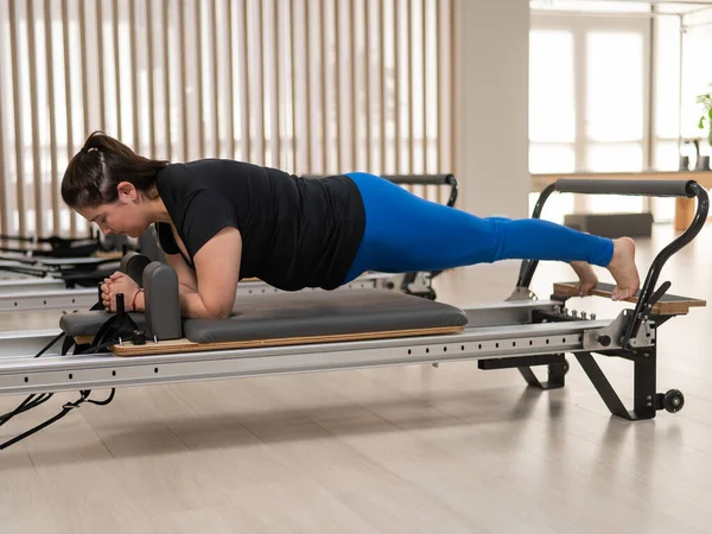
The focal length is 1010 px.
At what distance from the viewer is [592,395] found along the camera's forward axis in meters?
2.79

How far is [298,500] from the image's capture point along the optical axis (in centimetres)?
193

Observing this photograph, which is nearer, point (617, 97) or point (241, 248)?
point (241, 248)

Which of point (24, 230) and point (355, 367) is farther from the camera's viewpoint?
point (24, 230)

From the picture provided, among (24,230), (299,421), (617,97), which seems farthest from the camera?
(617,97)

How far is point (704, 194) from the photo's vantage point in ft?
7.79

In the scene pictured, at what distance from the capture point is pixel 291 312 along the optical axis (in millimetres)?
2322

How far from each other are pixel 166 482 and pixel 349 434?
0.52m

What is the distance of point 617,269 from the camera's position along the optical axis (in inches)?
99.3

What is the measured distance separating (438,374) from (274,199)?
1.07 m

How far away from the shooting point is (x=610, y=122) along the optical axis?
1041 centimetres

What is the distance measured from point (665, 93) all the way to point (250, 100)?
576 cm

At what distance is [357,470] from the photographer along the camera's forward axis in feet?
6.95

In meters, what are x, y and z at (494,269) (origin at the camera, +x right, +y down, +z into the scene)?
(0.85, 0.02, 6.20)

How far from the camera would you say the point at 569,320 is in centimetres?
266

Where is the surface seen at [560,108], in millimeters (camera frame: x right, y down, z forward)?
(2073, -1605, 10219)

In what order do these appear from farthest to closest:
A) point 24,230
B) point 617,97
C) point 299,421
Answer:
point 617,97
point 24,230
point 299,421

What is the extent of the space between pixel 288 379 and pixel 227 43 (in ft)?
12.0

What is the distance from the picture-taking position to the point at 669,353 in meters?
3.38

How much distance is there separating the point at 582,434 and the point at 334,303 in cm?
67

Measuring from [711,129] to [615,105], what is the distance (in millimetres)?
1020

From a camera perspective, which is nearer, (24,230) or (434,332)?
(434,332)

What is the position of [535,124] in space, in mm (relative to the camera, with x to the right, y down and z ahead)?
(1813, -1442, 10172)
